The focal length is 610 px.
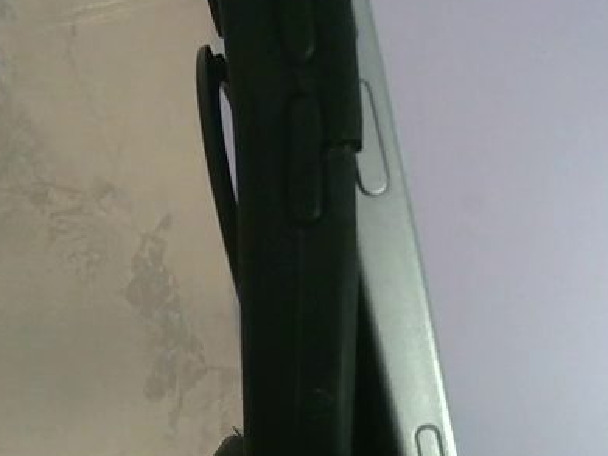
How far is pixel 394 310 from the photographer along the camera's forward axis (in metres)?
0.069

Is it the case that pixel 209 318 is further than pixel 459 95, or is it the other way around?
pixel 459 95

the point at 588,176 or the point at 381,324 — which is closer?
the point at 381,324

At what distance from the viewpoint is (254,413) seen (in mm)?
62

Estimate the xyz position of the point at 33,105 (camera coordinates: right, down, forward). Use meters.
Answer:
(-0.180, -0.082, 0.400)

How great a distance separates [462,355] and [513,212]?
0.590ft

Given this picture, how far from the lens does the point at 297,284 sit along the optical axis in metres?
0.060

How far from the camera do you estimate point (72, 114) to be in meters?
0.442

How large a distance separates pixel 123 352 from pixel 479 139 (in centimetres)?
48.4

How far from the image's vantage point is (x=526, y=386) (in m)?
0.710

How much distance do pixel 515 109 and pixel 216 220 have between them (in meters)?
0.374

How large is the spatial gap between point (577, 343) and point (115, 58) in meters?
0.579

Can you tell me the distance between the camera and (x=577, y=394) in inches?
27.49

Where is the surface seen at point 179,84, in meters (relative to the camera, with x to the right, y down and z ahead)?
(-0.130, -0.149, 0.636)

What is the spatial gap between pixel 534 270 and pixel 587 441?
0.670 ft

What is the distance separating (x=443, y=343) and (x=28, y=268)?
506 millimetres

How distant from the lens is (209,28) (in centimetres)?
73.5

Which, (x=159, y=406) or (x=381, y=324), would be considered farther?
(x=159, y=406)

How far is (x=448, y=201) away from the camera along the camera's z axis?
29.15 inches

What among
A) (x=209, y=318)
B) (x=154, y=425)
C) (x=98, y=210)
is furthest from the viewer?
(x=209, y=318)

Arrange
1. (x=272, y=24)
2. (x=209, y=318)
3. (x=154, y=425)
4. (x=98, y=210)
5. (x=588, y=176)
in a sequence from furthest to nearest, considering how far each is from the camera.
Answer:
(x=588, y=176), (x=209, y=318), (x=154, y=425), (x=98, y=210), (x=272, y=24)

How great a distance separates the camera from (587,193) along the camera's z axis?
0.707 m

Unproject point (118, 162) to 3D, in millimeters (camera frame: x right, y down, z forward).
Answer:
(-153, -54, 499)
